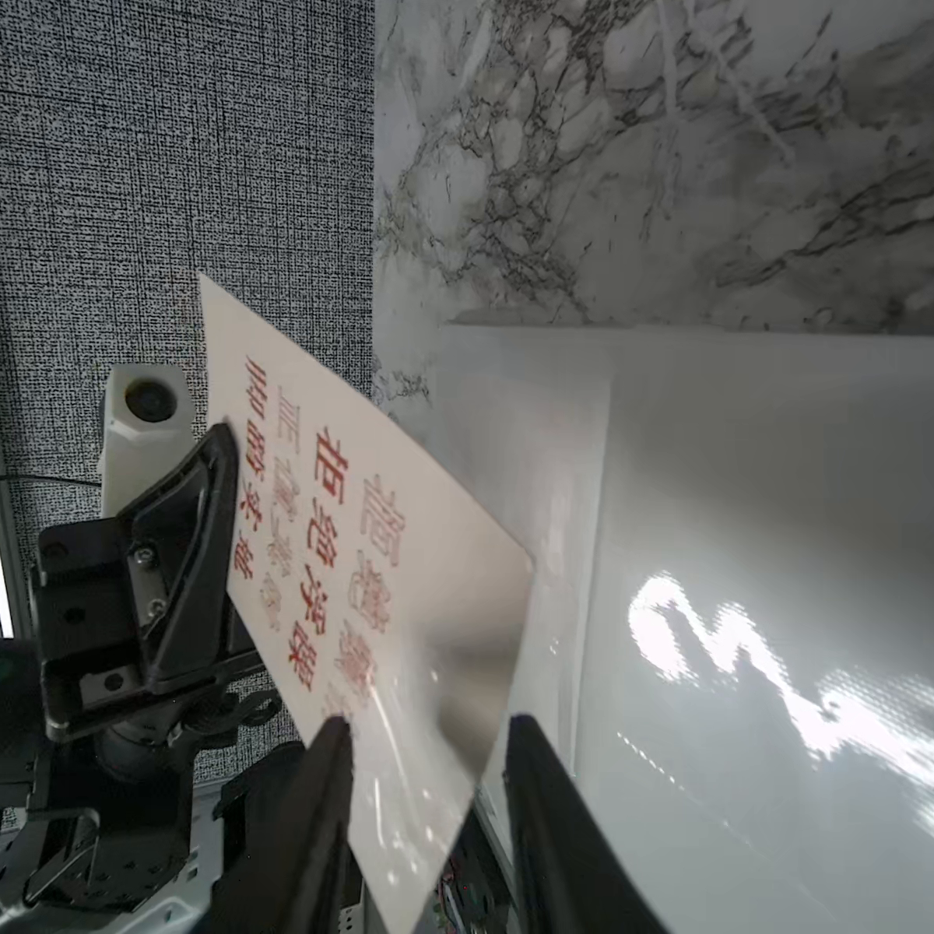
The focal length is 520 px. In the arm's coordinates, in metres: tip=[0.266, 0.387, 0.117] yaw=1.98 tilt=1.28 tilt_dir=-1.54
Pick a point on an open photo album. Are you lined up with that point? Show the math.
Open photo album: pixel (835, 566)
Going straight down, the gripper lands at: (443, 748)
Offset right in the picture ≈ 0.007 m
Offset up in the picture ≈ 0.026 m
Picture right, in the arm's axes = (cos(yaw), sin(yaw)) = (cos(1.98), sin(1.98)) = (-0.398, 0.917)
Picture up, in the arm's axes = (-sin(yaw), cos(yaw)) = (-0.917, -0.398)
Move = offset right * picture right + offset up * picture up = 0.007 * (-0.398, 0.917) + 0.026 * (-0.917, -0.398) = (-0.027, -0.004) m
Target = tip + move = (0.266, 0.387) + (-0.027, -0.004) = (0.239, 0.383) m
Length of the move = sqrt((-0.027)^2 + (-0.004)^2) = 0.027 m
Lined up (within 0.02 m)? 0.027 >= 0.02, so no
